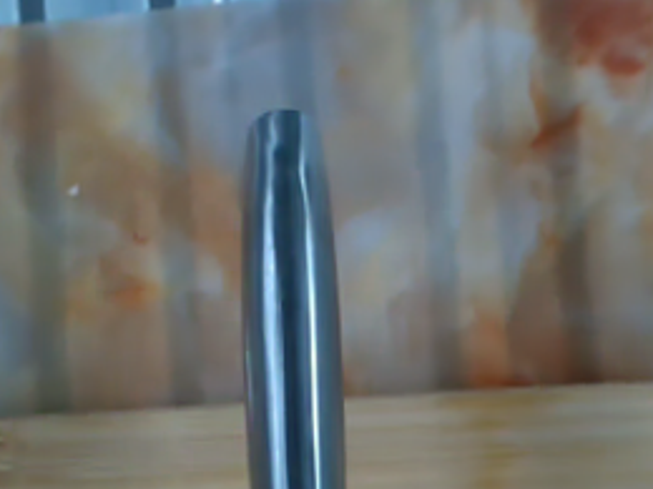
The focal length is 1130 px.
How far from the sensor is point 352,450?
32.4 cm

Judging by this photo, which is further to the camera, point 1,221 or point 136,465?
point 1,221

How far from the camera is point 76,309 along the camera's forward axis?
34.1cm

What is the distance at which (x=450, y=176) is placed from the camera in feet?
1.149

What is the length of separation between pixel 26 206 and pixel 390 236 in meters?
0.111

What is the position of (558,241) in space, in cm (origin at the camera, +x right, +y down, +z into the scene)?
(7.1, -0.1, 34.8)

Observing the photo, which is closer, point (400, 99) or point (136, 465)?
point (136, 465)

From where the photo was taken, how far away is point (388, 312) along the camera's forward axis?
343 mm

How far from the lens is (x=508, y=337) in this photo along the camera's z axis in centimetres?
34.3

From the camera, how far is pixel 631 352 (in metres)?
0.344

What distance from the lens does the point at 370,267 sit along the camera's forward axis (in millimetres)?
345

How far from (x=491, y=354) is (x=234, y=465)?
0.277 feet

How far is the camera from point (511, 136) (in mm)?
353

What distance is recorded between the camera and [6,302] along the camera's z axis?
0.340 m

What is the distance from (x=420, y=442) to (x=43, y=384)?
0.114 m

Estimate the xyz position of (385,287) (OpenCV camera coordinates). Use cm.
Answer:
(1.8, 1.3, 34.4)

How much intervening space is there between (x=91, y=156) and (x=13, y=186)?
25mm

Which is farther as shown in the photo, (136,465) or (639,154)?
(639,154)

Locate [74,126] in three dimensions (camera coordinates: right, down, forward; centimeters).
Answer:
(-7.7, -3.6, 34.9)

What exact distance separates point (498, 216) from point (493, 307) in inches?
1.10

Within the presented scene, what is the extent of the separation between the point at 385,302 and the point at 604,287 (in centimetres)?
6.7
